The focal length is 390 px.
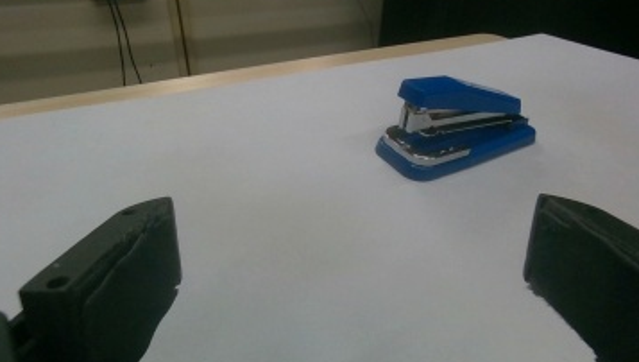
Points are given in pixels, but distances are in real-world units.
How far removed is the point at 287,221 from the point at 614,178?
24.3 cm

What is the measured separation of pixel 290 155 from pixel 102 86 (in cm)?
125.7

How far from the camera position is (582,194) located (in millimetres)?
268

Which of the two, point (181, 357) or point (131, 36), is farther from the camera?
point (131, 36)

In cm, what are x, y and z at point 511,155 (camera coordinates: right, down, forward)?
(15.1, -2.0, 30.8)

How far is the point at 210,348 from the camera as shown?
165mm

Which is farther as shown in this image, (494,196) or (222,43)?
(222,43)

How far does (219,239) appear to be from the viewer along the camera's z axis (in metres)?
0.22

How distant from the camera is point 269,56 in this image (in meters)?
1.61

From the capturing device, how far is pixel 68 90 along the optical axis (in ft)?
4.06

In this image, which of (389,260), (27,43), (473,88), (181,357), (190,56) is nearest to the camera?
(181,357)

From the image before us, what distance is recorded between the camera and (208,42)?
144.8 cm

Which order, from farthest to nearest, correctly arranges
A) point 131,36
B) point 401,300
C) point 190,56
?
1. point 190,56
2. point 131,36
3. point 401,300

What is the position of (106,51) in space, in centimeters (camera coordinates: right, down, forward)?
(-69.2, -42.1, 125.1)

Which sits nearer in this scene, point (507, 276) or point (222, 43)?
point (507, 276)

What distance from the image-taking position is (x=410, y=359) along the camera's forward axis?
0.17m

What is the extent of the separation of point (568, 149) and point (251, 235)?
0.27 meters

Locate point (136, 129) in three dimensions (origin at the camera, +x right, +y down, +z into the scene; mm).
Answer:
(-153, -43, 322)

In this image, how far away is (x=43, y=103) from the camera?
410 mm

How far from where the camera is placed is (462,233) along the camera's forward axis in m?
0.23

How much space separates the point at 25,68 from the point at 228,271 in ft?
4.32

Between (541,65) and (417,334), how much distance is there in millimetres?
444

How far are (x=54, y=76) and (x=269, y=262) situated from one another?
132.7 centimetres
